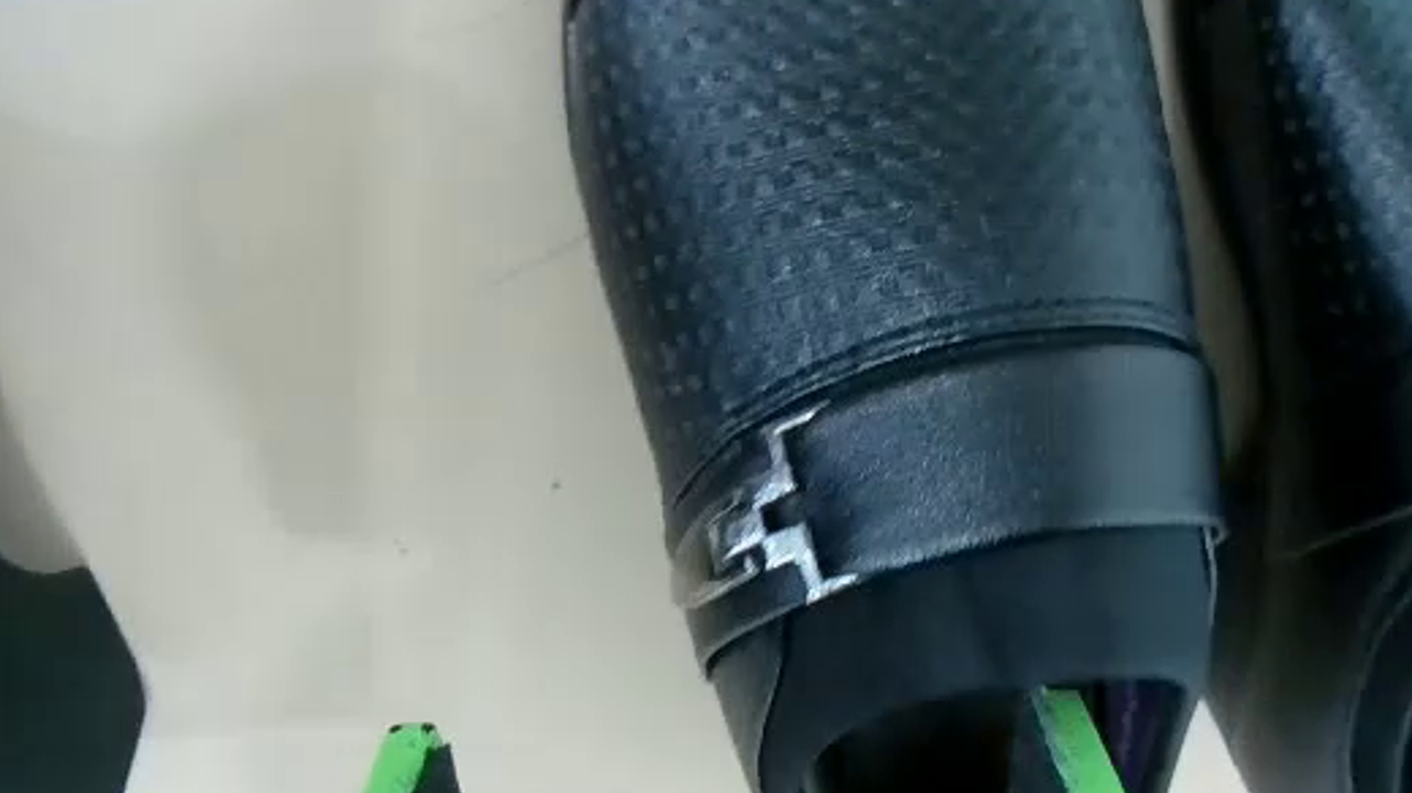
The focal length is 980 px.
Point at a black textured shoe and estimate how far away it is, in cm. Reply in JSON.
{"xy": [867, 137], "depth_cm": 11.5}
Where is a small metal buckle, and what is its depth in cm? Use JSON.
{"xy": [739, 539], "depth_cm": 12.5}
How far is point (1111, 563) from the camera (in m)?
0.11
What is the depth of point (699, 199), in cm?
12.2
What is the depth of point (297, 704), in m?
0.23
